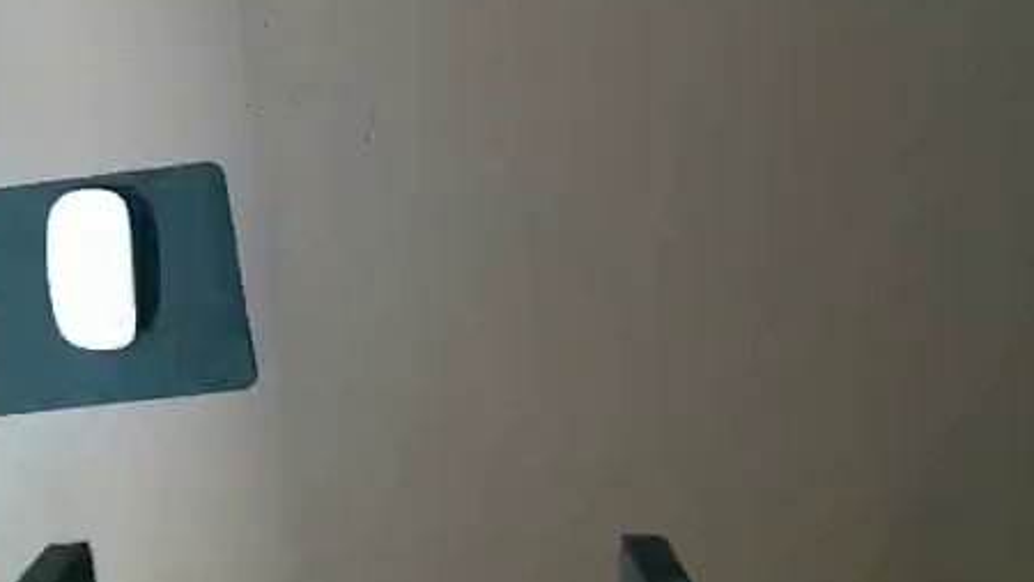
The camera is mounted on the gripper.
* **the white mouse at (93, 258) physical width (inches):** 2.4
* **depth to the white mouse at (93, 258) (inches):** 23.9
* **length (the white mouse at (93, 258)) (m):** 0.112
